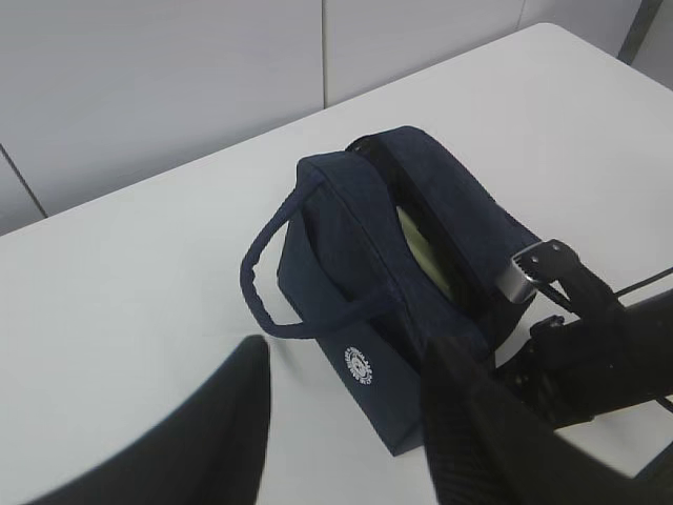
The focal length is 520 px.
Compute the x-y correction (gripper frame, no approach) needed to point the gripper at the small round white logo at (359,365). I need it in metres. 0.015m right / 0.185m down
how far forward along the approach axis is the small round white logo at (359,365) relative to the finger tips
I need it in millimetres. 266mm
